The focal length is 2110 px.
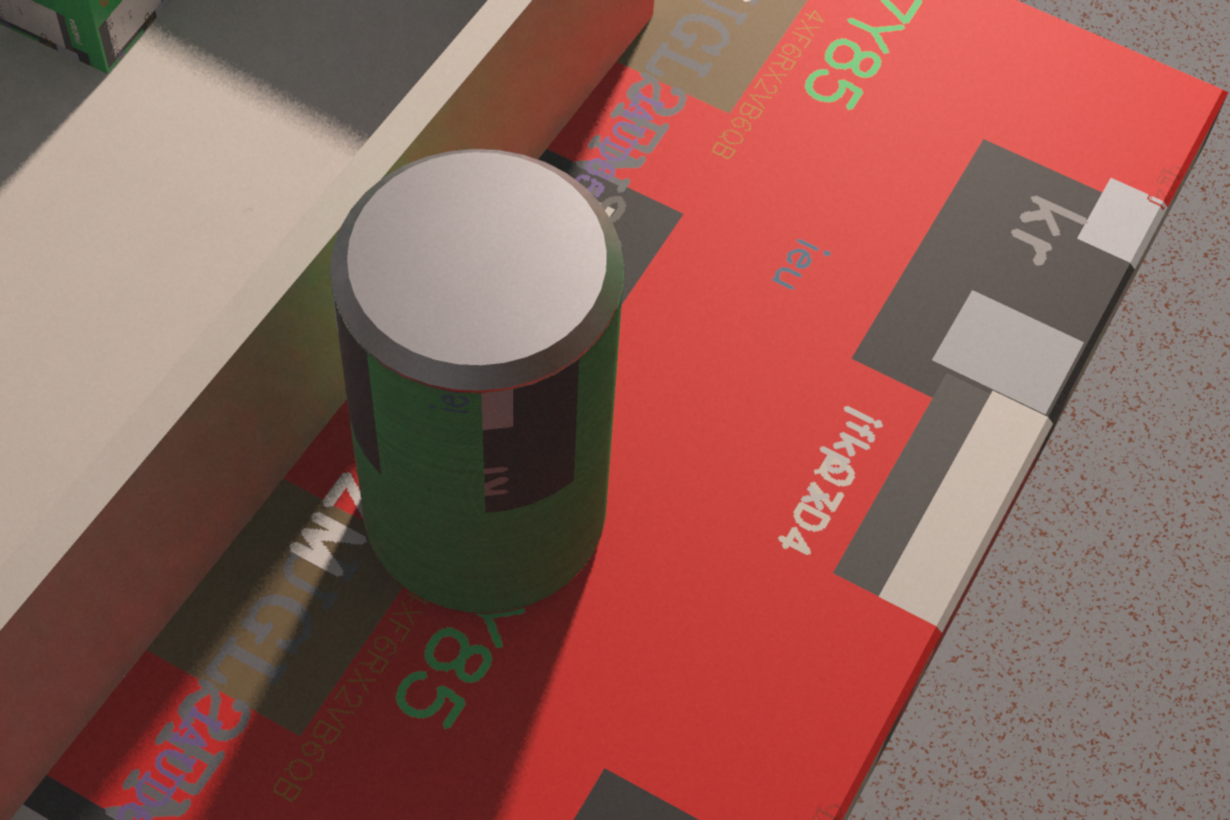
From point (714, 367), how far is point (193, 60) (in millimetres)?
191

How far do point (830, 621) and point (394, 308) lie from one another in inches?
6.53

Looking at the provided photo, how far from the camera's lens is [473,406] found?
0.46 m

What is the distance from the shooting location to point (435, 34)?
658 mm

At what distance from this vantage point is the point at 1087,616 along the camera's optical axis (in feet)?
4.39

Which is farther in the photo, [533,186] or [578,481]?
[578,481]

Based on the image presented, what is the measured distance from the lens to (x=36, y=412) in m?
0.58

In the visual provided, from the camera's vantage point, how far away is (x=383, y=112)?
0.64 m

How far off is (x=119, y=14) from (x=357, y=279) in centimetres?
21.2

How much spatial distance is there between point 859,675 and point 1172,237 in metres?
1.01

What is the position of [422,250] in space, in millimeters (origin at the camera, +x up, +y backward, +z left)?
(36, -472, 43)

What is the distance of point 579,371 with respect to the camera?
0.47m

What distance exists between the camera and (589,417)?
49.3 centimetres

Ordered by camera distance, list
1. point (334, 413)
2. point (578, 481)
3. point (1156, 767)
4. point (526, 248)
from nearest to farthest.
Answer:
point (526, 248) → point (578, 481) → point (334, 413) → point (1156, 767)

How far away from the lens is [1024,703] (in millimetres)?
1307

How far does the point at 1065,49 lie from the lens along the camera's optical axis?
669mm

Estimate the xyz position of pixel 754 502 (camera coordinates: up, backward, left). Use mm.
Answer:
(-26, -581, -39)

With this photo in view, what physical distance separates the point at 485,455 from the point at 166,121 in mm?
211

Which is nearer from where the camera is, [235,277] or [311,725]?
[311,725]

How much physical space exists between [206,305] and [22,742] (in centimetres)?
14.7

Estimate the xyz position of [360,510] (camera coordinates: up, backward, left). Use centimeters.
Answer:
(-2.7, -57.5, 6.9)

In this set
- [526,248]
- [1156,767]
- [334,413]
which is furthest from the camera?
[1156,767]

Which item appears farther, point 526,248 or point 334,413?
point 334,413
